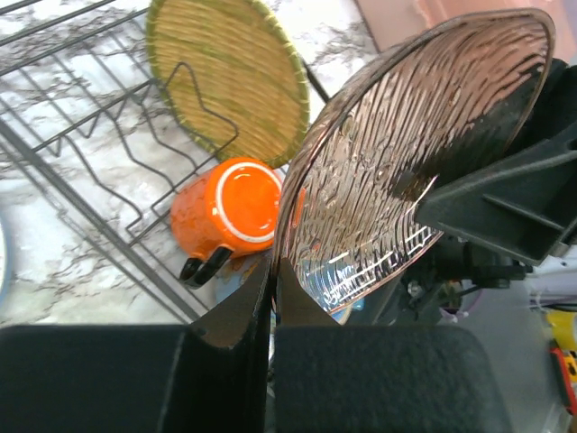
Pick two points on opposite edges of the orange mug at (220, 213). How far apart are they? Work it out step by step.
Actual size ≈ 7.7 cm
Edges: (200, 176), (244, 255)
Size in pixels = √((244 - 200)² + (255 - 176)²) = 90 px
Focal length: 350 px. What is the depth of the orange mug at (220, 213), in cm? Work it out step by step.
Depth = focal length × actual size / size in pixels = 350 × 7.7 / 90 = 29.9 cm
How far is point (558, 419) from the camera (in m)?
0.776
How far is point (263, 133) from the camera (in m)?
0.338
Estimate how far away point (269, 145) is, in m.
0.340
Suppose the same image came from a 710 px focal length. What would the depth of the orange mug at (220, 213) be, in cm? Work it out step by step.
Depth = focal length × actual size / size in pixels = 710 × 7.7 / 90 = 60.7 cm
